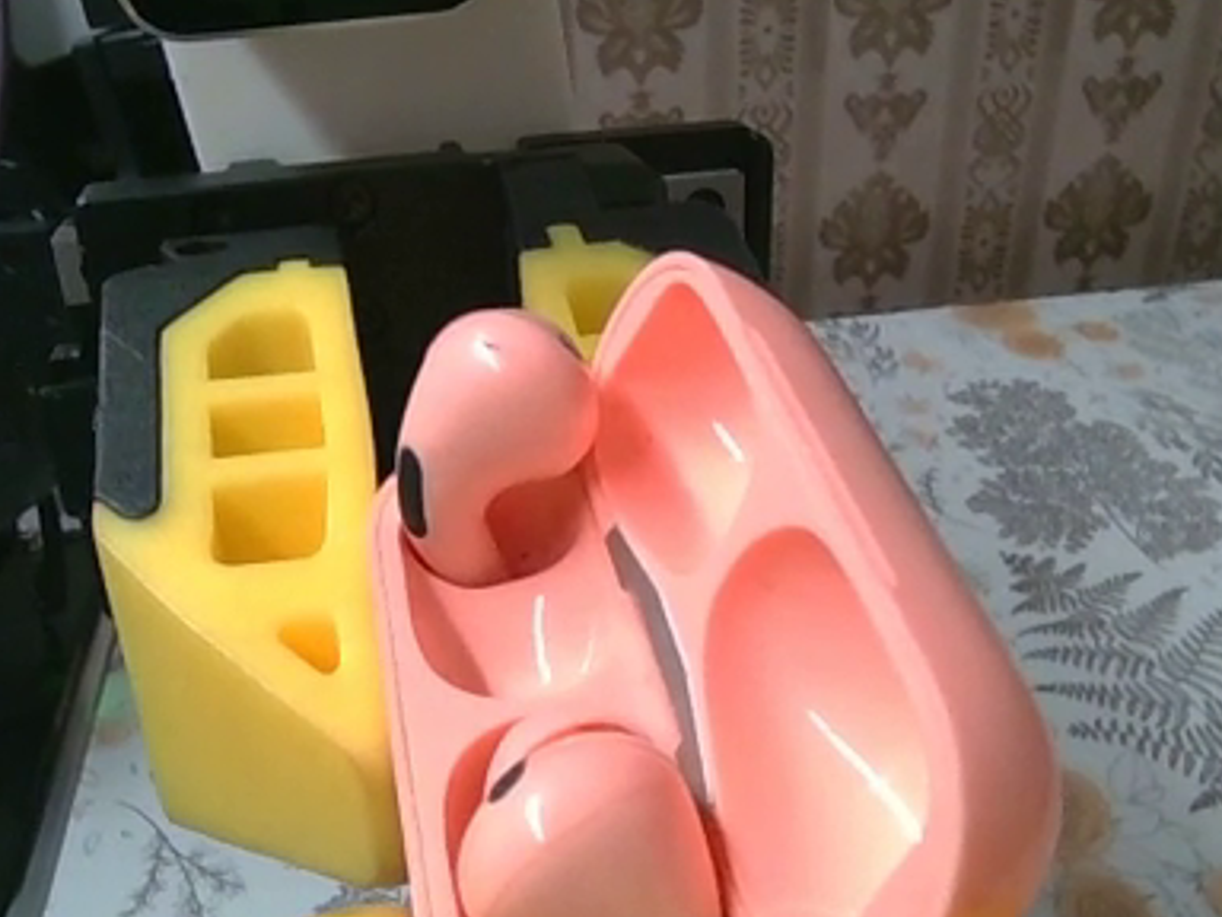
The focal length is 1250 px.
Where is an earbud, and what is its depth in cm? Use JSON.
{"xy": [504, 409], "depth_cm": 9.5}
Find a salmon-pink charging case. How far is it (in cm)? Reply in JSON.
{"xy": [736, 597], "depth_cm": 8.3}
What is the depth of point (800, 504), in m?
0.077
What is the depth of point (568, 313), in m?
0.132
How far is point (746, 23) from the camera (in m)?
0.678
